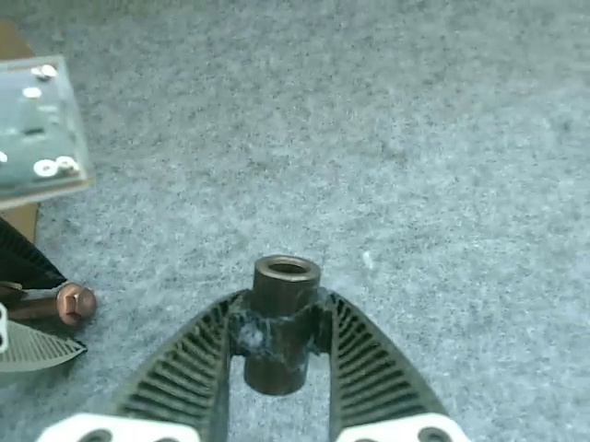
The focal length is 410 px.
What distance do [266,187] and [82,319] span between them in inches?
4.44

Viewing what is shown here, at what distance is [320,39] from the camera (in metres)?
0.26

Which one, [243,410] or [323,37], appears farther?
[323,37]

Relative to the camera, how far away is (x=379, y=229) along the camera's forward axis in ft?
0.69

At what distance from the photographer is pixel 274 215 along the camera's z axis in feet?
0.71

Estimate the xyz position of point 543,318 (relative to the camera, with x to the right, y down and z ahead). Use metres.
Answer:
(0.105, 0.043, 0.184)

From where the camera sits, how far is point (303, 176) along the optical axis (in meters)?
0.23

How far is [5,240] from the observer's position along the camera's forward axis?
0.614 ft

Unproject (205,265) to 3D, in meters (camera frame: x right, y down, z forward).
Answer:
(-0.051, 0.023, 0.210)

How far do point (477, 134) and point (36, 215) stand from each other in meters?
0.25

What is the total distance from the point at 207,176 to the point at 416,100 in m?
0.12

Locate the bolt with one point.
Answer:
(75,305)

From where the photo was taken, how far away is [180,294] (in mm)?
205

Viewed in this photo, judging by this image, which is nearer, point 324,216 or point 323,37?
point 324,216

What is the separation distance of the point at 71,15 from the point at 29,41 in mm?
35

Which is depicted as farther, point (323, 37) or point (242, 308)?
point (323, 37)

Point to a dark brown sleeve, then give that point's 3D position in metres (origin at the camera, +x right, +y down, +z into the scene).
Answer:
(287, 314), at (-0.005, 0.024, 0.105)

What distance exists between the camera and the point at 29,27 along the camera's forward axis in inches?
11.80

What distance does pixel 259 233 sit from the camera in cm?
21.4
